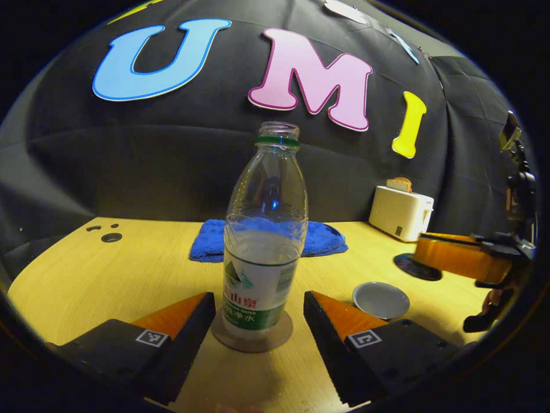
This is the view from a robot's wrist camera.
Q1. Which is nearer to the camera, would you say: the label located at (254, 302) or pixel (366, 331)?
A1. pixel (366, 331)

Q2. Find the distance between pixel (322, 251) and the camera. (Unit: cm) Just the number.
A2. 35.1

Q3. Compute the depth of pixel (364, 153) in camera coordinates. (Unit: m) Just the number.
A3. 0.504

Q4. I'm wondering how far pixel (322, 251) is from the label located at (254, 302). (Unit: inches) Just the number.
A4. 10.1

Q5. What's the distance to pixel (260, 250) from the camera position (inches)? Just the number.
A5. 4.3

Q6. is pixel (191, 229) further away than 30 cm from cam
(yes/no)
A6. yes

